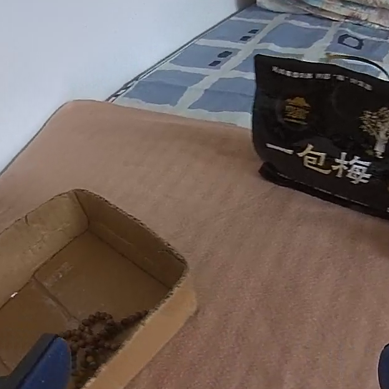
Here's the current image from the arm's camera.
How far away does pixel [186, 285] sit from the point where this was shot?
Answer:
28.5 cm
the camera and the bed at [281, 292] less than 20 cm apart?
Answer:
No
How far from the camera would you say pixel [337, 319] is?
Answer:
29.7 cm
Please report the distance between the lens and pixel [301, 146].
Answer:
37.3 cm
